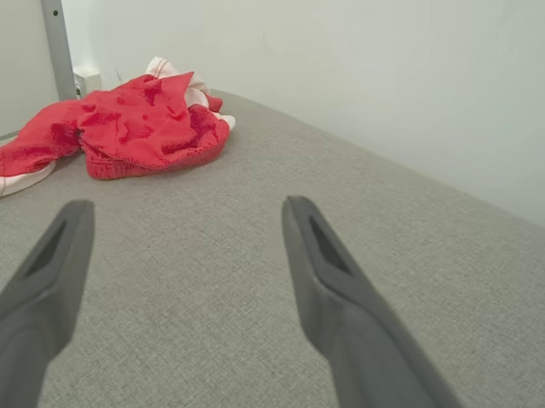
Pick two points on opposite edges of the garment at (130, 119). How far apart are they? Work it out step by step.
Actual size ≈ 21.6 cm
Edge pixels: (12, 141), (222, 103)
Apparent size = √((222 - 12)² + (141 - 103)²) = 213 px
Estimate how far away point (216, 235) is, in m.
0.34
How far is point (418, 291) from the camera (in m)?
0.29
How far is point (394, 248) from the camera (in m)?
0.32
